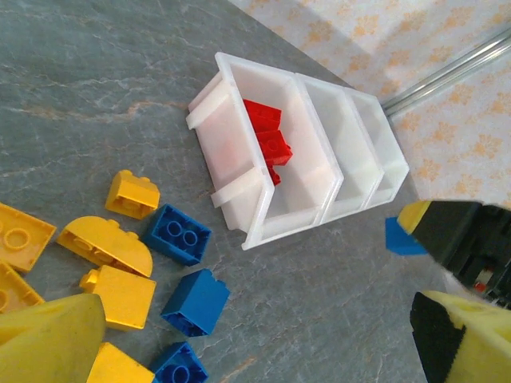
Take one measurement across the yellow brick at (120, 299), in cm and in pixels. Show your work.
Real size ≈ 4.8 cm
Opposite edges: (81, 287), (149, 309)
Size in pixels = √((149 − 81)² + (309 − 287)²) = 71 px
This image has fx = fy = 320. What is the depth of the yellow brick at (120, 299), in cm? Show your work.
Distance = focal length × real size ÷ size in pixels = 320 × 4.8 ÷ 71 = 21.6 cm
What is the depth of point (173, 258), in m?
0.266
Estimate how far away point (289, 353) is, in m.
0.313
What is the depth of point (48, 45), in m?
0.269
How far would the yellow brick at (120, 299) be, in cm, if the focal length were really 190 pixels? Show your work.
Distance = focal length × real size ÷ size in pixels = 190 × 4.8 ÷ 71 = 12.8 cm
